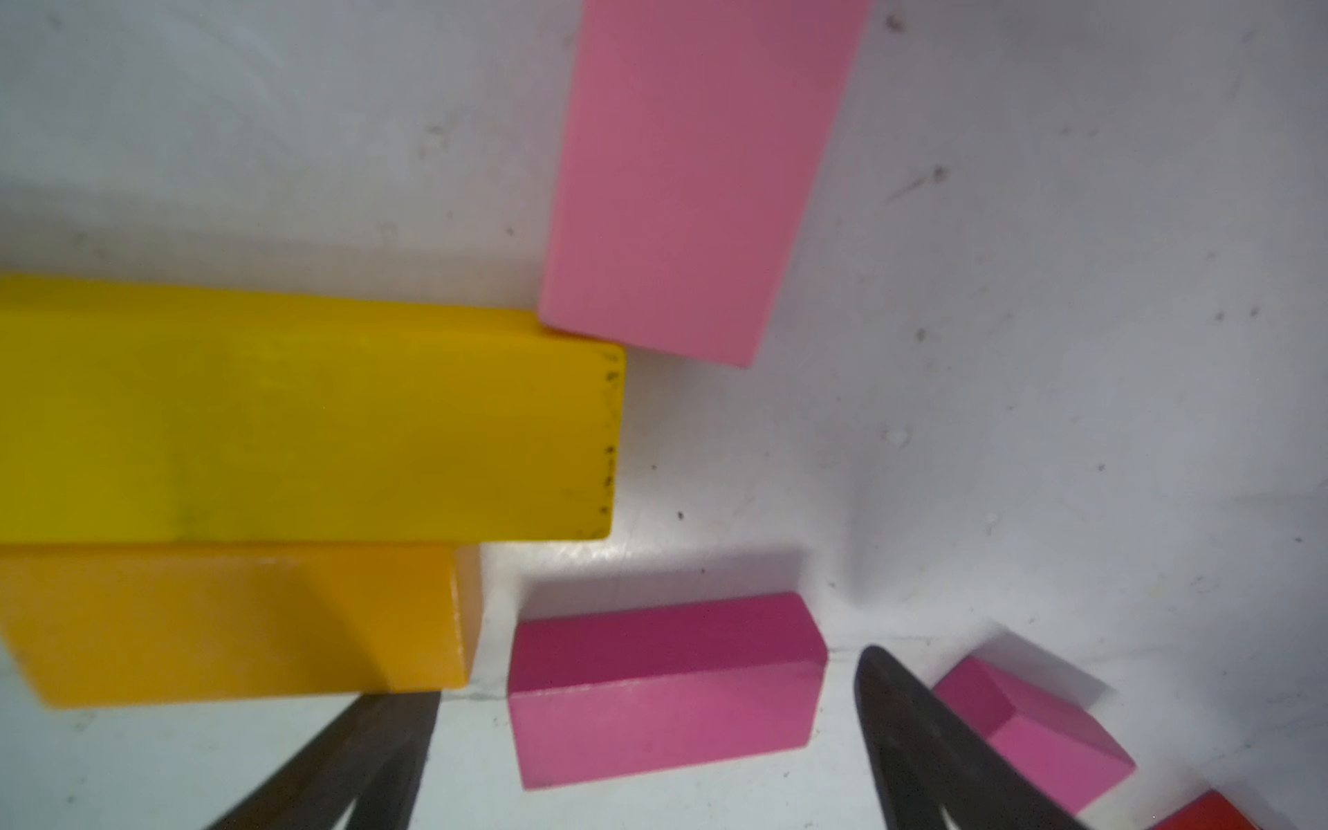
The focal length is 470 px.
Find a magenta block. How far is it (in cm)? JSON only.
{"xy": [1039, 730], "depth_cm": 10.9}
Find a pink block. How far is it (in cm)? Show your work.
Pixel: (647, 689)
Endpoints: (509, 707), (823, 672)
Apparent span = √((823 − 509)² + (707 − 672)²) = 316 px
True span ≈ 5.8 cm
Depth = focal length × true span / apparent span = 470 × 5.8 / 316 = 8.6 cm
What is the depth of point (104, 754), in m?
0.091
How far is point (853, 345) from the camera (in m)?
0.078
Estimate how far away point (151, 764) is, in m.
0.094
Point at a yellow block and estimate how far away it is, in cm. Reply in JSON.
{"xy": [131, 624], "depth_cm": 6.3}
